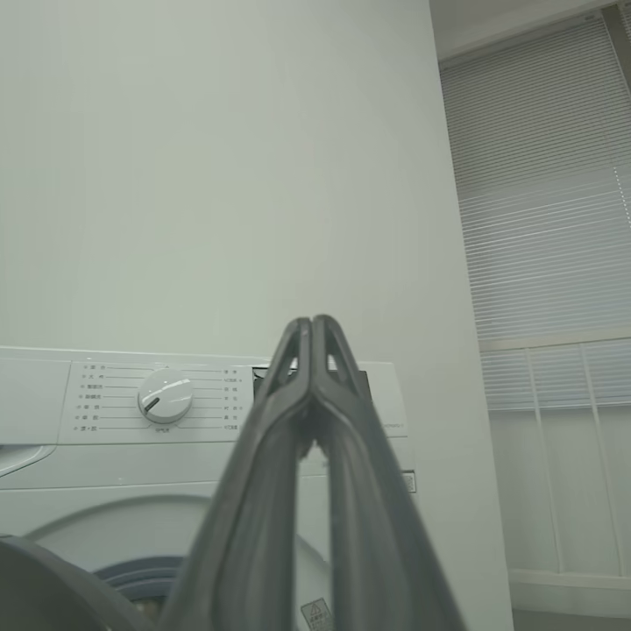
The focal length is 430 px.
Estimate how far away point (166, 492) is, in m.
0.433
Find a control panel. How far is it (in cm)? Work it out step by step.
Pixel: (166, 400)
Opposite edges: (37, 445), (42, 350)
Size in pixels = sqrt((42 - 37)^2 + (445 - 350)^2) = 95 px
Physical size: about 9.3 cm
Distance from the camera = focal length * physical size / size in pixels = 430 * 9.3 / 95 = 42.1 cm
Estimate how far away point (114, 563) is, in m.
0.407
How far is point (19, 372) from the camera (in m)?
0.422
